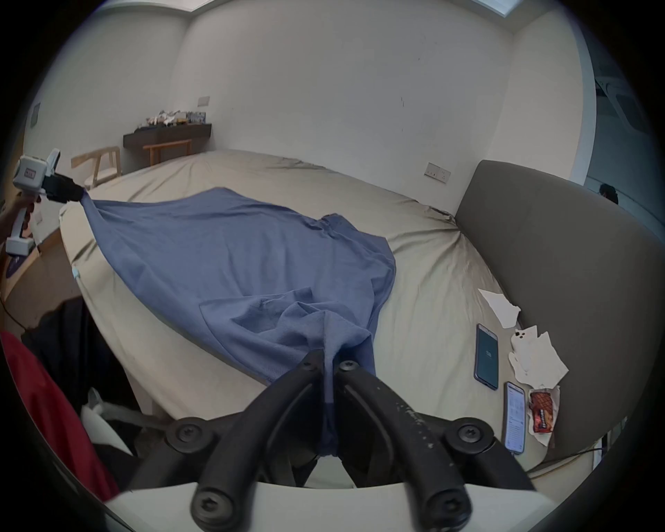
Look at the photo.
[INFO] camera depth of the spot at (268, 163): 110.2 centimeters.
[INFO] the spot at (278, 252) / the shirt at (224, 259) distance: 11.0 centimeters.
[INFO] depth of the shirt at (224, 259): 33.1 centimeters.
